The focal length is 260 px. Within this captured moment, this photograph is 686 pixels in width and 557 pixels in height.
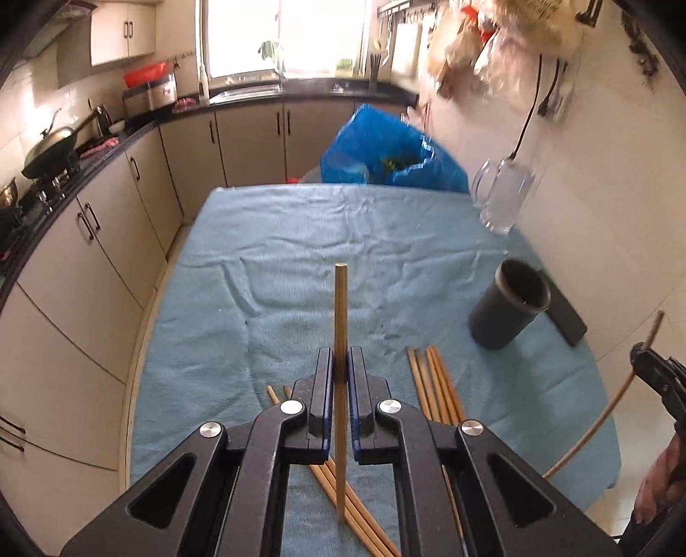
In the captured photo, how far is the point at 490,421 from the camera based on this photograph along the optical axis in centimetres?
24.6

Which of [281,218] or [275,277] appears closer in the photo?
[275,277]

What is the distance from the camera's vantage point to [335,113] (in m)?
1.167

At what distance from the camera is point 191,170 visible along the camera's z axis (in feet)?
4.154

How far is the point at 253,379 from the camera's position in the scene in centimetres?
26.6

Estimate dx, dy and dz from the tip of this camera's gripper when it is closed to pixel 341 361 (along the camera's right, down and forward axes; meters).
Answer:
(0.001, -0.002, -0.017)

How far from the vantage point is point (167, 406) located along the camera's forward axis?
0.226 metres

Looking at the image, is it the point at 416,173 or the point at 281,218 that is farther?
the point at 416,173

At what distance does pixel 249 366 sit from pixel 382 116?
2.436 ft

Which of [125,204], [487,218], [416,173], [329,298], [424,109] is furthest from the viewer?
[424,109]

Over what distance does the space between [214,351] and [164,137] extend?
57.75 inches

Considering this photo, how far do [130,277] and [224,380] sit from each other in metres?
1.082

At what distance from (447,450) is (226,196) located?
0.567 m

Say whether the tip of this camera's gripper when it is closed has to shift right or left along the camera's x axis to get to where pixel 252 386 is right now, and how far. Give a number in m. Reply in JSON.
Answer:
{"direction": "left", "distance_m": 0.096}

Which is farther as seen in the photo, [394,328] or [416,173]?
[416,173]

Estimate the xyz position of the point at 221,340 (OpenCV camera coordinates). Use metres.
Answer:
(-0.145, 0.065, 0.292)

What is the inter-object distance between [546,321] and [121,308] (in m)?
1.393

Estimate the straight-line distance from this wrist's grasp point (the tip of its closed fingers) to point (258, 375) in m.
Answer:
0.178

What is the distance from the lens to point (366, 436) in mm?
69

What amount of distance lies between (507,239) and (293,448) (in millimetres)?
580

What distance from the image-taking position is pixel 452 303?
35.8 centimetres

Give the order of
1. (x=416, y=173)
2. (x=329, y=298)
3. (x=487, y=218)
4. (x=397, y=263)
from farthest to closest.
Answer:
(x=416, y=173) → (x=487, y=218) → (x=397, y=263) → (x=329, y=298)

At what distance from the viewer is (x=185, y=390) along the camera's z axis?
244 millimetres

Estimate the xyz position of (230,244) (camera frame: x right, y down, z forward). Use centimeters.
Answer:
(-18.1, -6.9, 40.0)

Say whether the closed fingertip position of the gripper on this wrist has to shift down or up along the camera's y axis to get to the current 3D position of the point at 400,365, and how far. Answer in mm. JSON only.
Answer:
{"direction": "down", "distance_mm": 56}

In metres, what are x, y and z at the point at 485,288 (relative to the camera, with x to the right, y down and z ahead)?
(0.234, 0.002, 0.382)

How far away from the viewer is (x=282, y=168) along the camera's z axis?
1376mm
